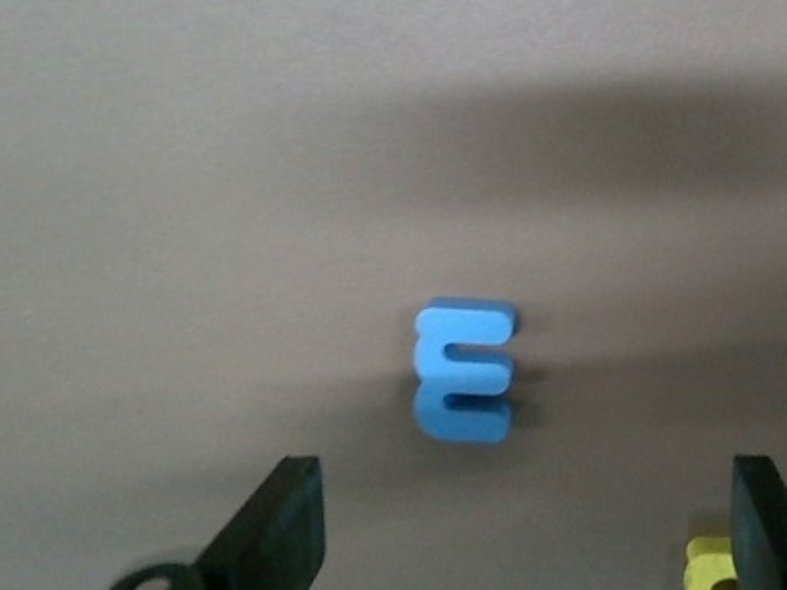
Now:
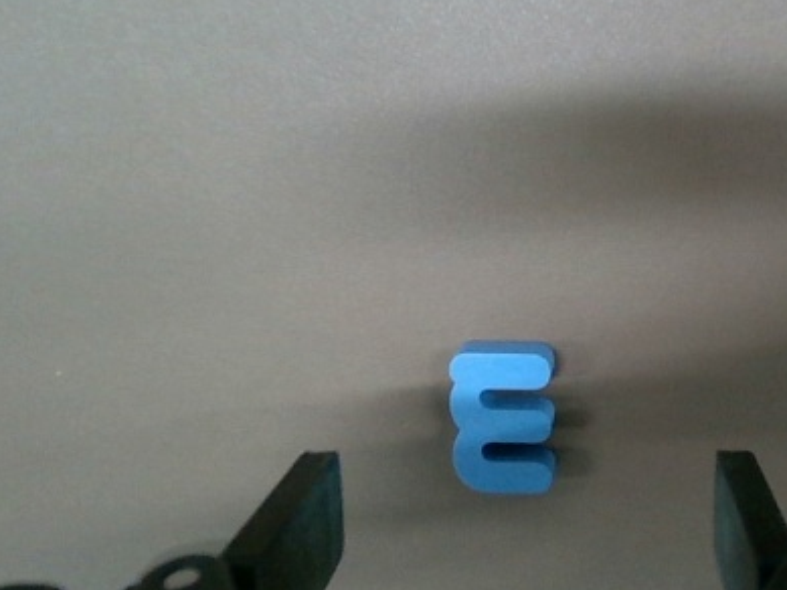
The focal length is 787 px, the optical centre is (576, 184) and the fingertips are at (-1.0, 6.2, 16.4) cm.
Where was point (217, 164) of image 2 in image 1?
[198, 116]
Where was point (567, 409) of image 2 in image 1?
[525, 364]
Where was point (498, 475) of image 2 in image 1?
[456, 424]
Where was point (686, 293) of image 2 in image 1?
[643, 262]
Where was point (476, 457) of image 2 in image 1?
[437, 406]
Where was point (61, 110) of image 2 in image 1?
[43, 54]
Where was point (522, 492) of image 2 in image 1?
[478, 440]
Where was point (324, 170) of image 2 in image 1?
[304, 128]
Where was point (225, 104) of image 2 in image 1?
[209, 58]
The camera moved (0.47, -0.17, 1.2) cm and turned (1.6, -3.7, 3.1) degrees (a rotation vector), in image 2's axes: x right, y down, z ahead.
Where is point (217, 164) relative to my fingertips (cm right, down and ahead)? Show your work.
Same point in image 1: (198, 116)
Lens distortion: small
Without the rotation = (198, 116) rotated by (-1.6, 3.7, -3.1) degrees = (257, 158)
Shift in x = 257 - 217 = 40 px
Pixels from centre = 257 - 576 = -319 px
Depth = (focal length * move right - pixels from centre * move ahead) / shift = (787 * 0.47 - (-319) * 1.2) / 40 = (369.89 - (-382.8)) / 40 = 752.69 / 40 = 18.8 cm
Right of the camera = (x - centre x) * depth / focal length = (217 - 576) * 18.8 / 787 = -8.6 cm
Down from the camera = (y - centre y) * depth / focal length = (164 - 184) * 18.8 / 787 = -0.5 cm
Offset = (right, down, depth) - fingertips = (-8.6, -0.5, 18.8) - (-1.0, 6.2, 16.4) = (-7.6, -6.7, 2.4) cm
Between the fingers? no
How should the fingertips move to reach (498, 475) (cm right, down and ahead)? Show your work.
Same point in image 1: (456, 424)
Lens distortion: small
Without the rotation = (456, 424) rotated by (-1.6, 3.7, -3.1) degrees = (520, 451)
Shift in y = 451 - 475 = -24 px
Pixels from centre = 451 - 184 = 267 px
Depth = (focal length * move down - pixels from centre * move ahead) / shift = (787 * (-0.17) - 267 * 1.2) / (-24) = (-133.79 - 320.4) / (-24) = -454.19 / (-24) = 18.9 cm
Right of the camera = (x - centre x) * depth / focal length = (498 - 576) * 18.9 / 787 = -1.9 cm
Down from the camera = (y - centre y) * depth / focal length = (475 - 184) * 18.9 / 787 = 7.0 cm
Offset = (right, down, depth) - fingertips = (-1.9, 7.0, 18.9) - (-1.0, 6.2, 16.4) = (-0.9, 0.8, 2.5) cm
Between the fingers? no
